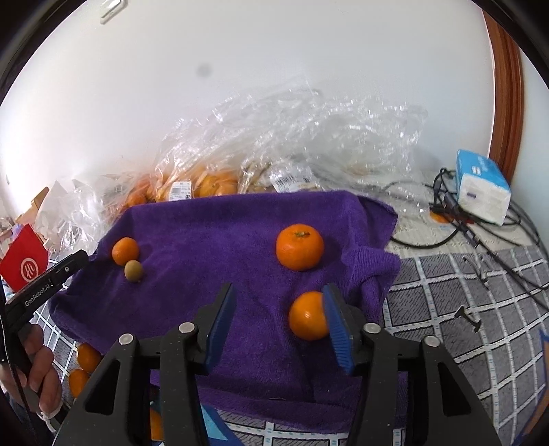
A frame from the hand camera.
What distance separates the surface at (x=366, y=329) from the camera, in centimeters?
about 7.1 cm
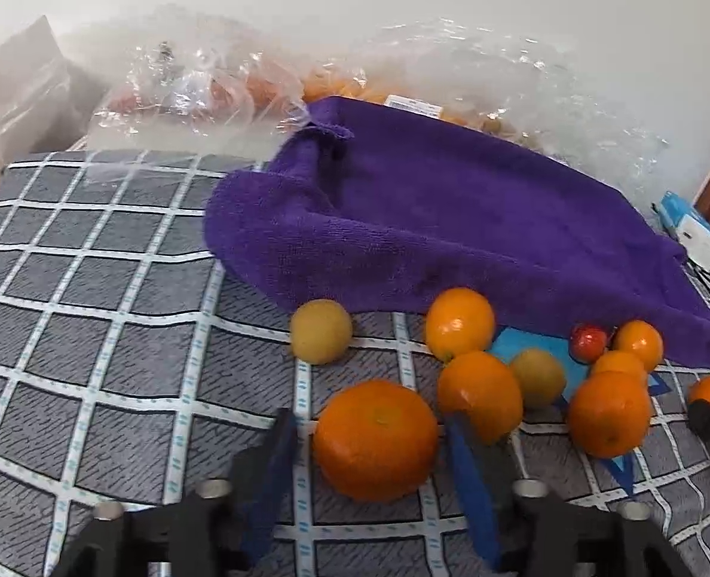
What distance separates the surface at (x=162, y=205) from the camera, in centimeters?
about 19.2 cm
